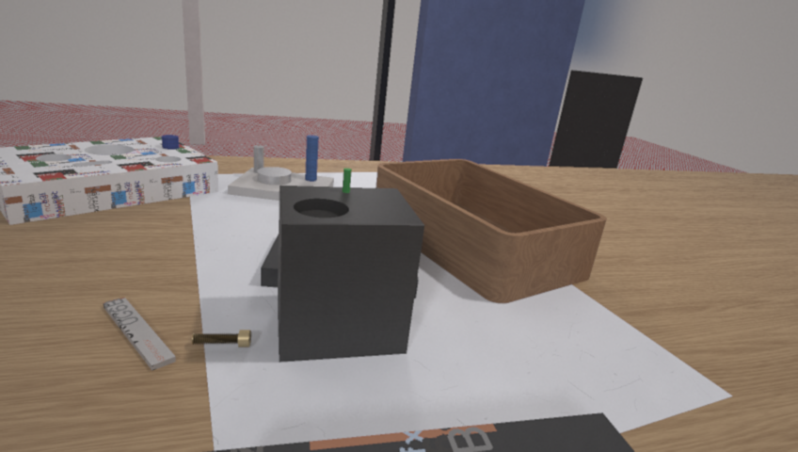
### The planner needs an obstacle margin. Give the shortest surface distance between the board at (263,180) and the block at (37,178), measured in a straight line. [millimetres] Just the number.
11

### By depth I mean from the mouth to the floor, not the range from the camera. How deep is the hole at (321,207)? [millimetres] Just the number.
7

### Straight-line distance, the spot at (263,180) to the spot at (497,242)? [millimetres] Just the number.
269

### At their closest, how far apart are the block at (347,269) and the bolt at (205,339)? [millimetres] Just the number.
14

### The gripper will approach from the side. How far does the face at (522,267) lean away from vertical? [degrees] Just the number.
0

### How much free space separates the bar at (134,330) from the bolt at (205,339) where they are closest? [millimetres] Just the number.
10

